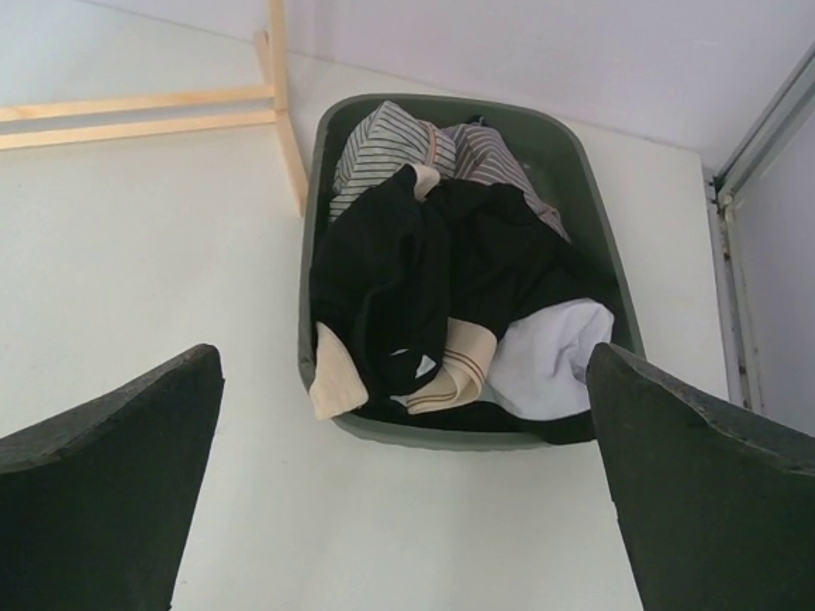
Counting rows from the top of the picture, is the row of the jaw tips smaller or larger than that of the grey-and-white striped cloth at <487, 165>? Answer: The row number is larger for the jaw tips.
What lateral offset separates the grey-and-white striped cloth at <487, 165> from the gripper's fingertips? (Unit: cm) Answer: Looks like 6.5 centimeters right.
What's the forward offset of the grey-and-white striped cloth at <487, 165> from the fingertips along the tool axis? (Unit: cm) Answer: Approximately 30.9 centimeters.
